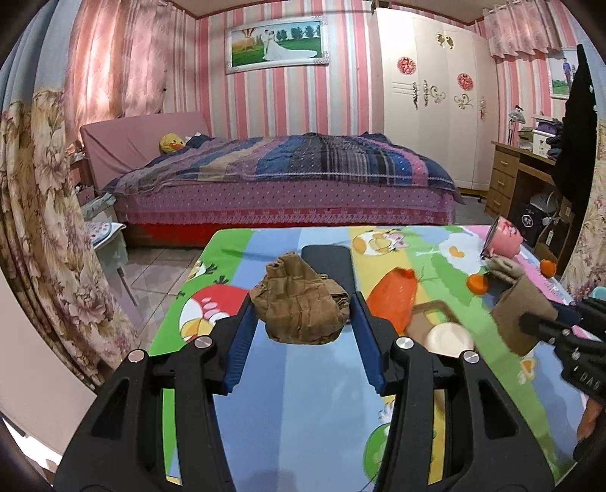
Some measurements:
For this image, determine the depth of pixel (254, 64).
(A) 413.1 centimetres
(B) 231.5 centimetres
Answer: B
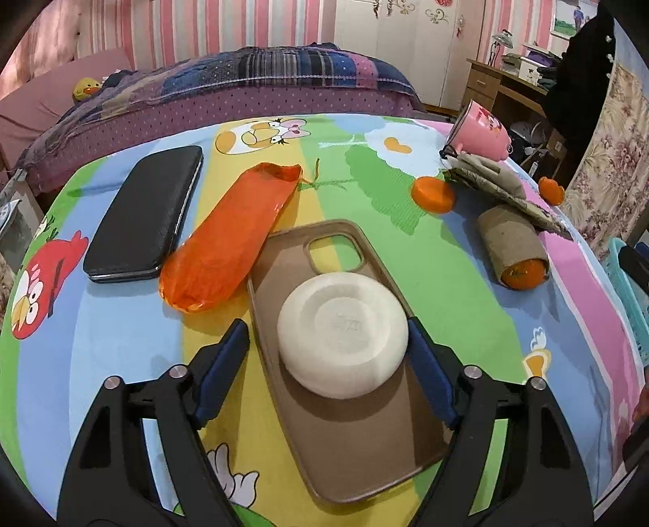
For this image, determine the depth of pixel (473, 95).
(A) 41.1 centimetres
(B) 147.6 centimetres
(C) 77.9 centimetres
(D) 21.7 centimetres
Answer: B
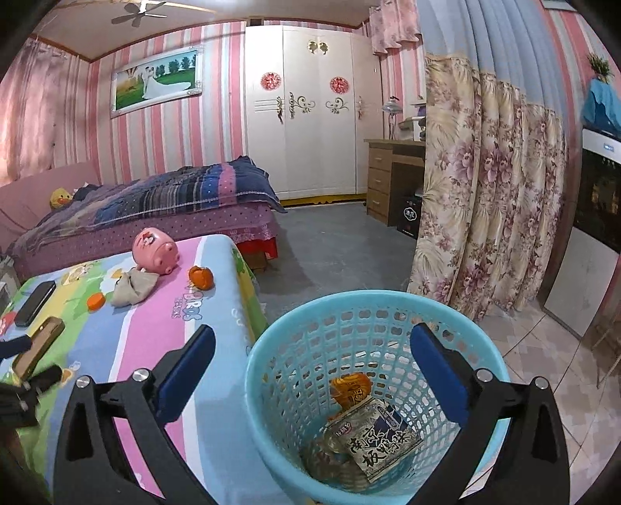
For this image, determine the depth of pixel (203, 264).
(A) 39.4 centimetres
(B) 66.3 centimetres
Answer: A
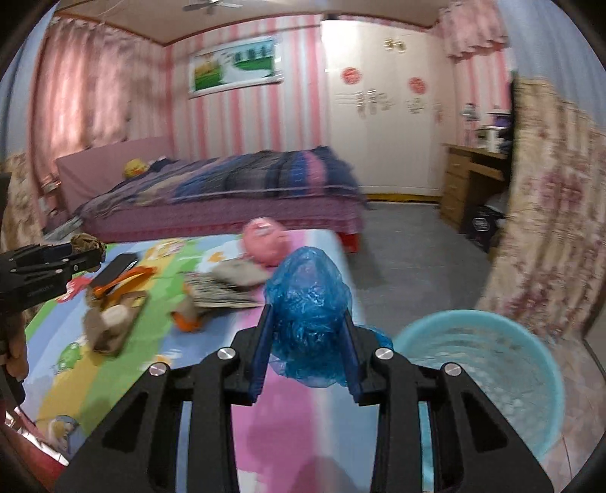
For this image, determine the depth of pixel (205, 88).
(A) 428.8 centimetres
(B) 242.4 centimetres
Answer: B
